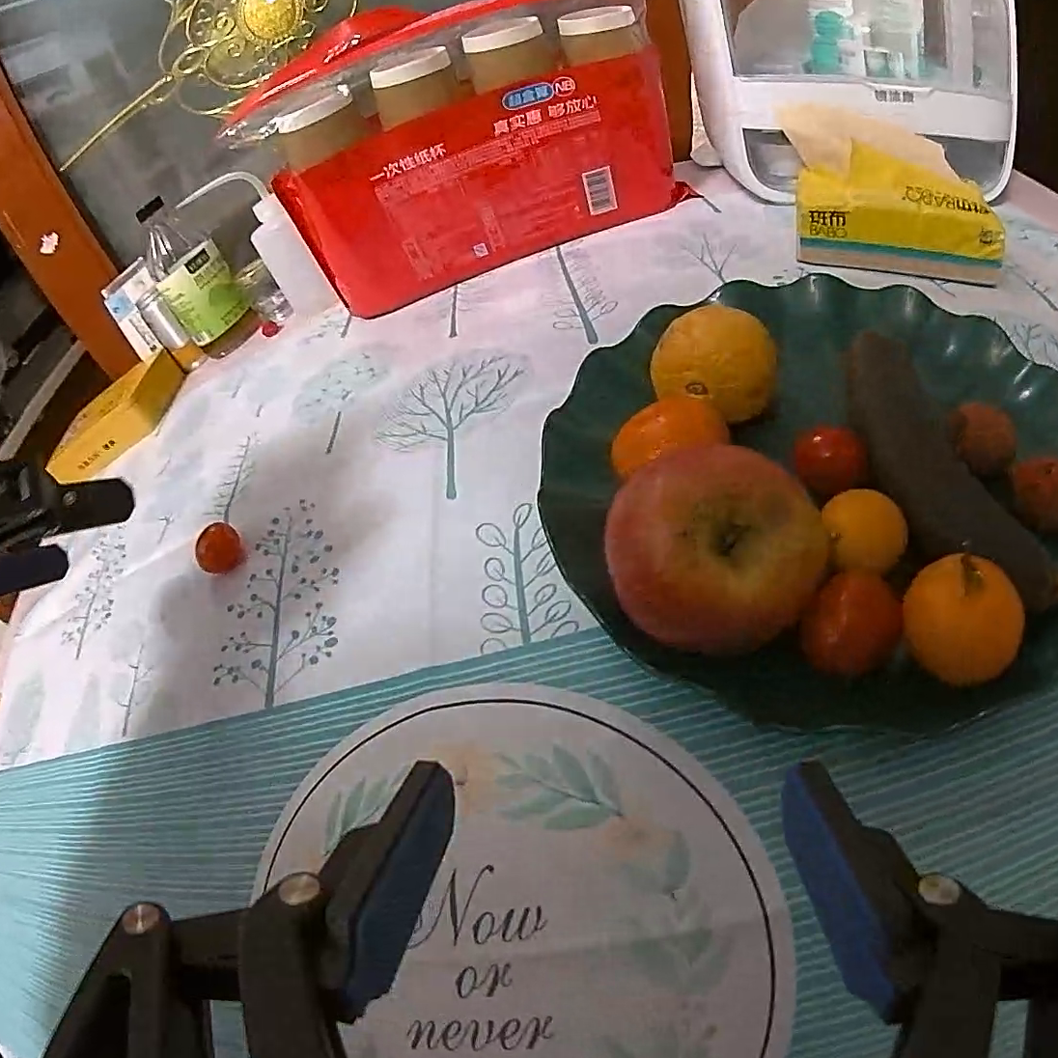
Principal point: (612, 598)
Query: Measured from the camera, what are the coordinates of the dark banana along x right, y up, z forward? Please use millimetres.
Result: (112, 50, 182)
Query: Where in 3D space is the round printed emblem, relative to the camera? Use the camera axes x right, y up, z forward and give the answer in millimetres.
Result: (-31, -101, 170)
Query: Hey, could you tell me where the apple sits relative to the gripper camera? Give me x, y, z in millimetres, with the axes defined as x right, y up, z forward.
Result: (26, 15, 156)
